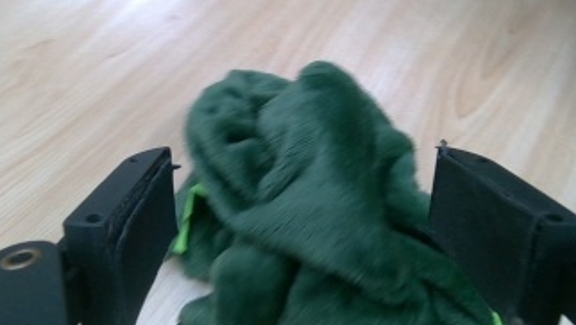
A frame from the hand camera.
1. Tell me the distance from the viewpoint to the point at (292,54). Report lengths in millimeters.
276 millimeters
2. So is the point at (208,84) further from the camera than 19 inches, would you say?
no
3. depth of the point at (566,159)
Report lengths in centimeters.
24.9 centimeters
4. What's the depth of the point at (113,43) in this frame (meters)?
0.276 meters
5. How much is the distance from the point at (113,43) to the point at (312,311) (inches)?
9.6 inches
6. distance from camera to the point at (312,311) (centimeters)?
12.8 centimeters
